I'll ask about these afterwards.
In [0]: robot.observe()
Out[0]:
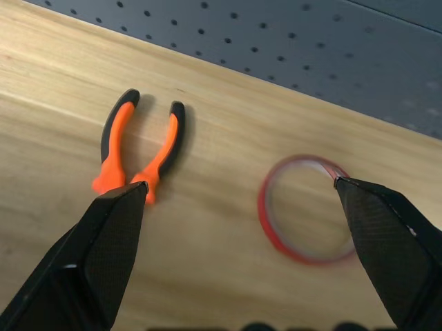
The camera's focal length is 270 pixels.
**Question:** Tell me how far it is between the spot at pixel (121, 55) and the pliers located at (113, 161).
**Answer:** around 4.4 in

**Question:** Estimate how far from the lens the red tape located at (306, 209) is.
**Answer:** around 8.7 in

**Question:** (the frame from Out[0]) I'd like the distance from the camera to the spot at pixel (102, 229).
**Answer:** around 2.7 in

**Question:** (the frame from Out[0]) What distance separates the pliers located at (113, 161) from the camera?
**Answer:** around 7.6 in

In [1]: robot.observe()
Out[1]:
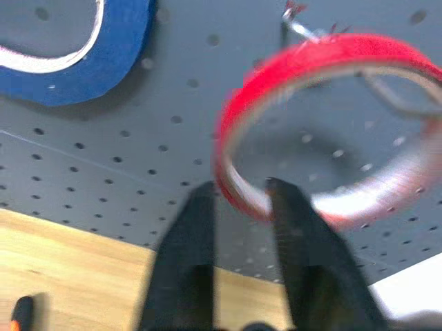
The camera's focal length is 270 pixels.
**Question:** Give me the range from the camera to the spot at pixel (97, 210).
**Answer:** around 8.9 in

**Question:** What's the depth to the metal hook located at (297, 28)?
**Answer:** around 4.5 in

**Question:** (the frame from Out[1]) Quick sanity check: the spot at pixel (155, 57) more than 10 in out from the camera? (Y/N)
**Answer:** N

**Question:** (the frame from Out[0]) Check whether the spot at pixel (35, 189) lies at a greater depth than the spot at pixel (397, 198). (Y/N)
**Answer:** Y

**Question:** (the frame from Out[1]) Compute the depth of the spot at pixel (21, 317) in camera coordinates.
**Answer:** around 7.3 in

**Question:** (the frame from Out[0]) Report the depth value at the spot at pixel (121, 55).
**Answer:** around 9.6 in

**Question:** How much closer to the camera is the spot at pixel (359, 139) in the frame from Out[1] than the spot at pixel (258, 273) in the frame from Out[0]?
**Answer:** 1.8 in

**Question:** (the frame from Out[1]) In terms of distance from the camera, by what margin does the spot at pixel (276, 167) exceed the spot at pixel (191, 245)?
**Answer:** around 3.8 in

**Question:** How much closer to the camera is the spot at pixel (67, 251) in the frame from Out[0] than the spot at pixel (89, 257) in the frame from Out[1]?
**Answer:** 6.9 in

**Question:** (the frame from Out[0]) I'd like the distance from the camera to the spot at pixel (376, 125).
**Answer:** around 10.3 in

